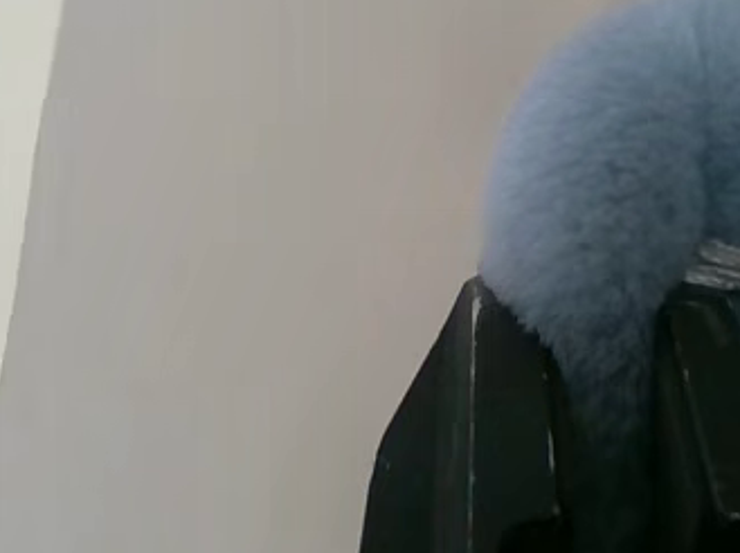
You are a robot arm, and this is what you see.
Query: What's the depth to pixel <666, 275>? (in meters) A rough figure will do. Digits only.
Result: 0.08
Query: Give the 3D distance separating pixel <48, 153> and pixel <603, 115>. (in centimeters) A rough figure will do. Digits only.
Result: 29
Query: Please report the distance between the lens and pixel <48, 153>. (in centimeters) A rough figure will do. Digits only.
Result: 34
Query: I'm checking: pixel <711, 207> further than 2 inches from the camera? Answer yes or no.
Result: Yes
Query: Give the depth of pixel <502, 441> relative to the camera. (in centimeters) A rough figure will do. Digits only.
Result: 7
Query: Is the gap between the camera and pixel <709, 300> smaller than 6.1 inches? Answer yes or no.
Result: Yes
